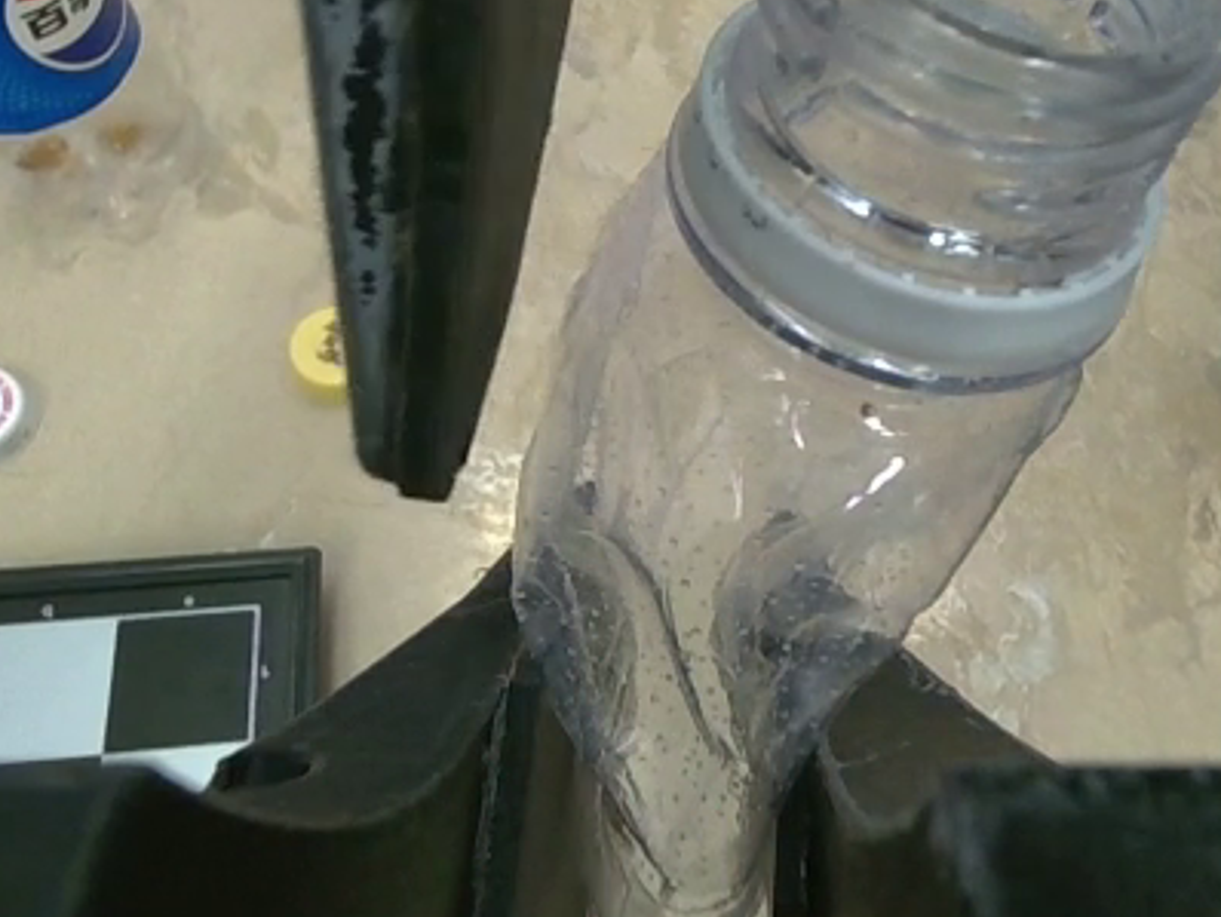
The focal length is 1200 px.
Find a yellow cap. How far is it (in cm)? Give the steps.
Position in the image: (314, 357)
Edges: (313, 315), (320, 398)
Size in pixels = √((320 - 313)² + (398 - 315)²) = 83 px
Physical size ≈ 2.8 cm
Depth = focal length × physical size / size in pixels = 1200 × 2.8 / 83 = 40.5 cm
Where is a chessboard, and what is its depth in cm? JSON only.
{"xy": [157, 663], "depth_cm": 31.2}
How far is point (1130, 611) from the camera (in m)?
0.383
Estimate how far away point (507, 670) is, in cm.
9.1
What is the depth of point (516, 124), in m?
0.072
